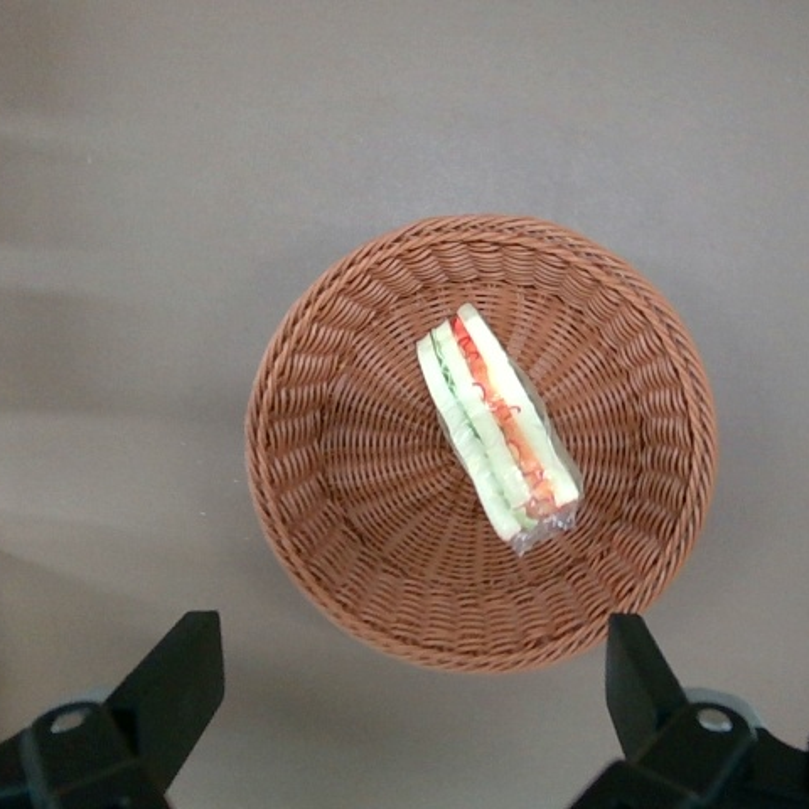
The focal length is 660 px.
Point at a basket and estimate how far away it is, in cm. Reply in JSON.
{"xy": [371, 514], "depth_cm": 46.1}
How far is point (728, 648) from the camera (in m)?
0.48
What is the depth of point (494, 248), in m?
0.39
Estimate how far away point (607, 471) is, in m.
0.45
